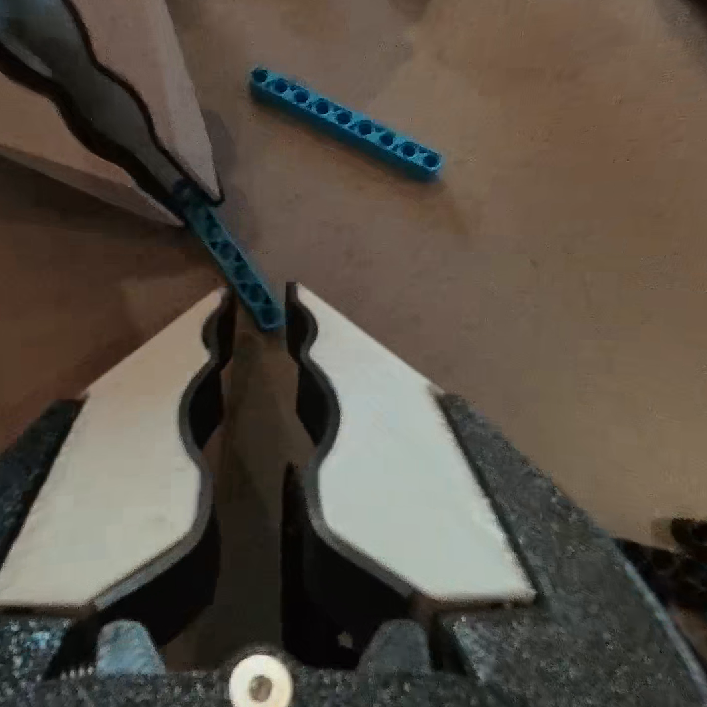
What's the straight distance from the tan bench located at (x=597, y=329) over to point (x=124, y=276), in mm? 152
camera to the tan bench located at (x=597, y=329) distance pls
Give it in mm. 187
Is it the case that point (x=328, y=561) is closer to the camera than point (x=62, y=241)? Answer yes or no. Yes
Estimate depth: point (x=124, y=276). Give it in mm. 159
Point (x=300, y=111) or point (x=340, y=357): which one is farther away from the camera? point (x=300, y=111)
At what distance from the camera does point (x=2, y=6) appear, in mm? 172
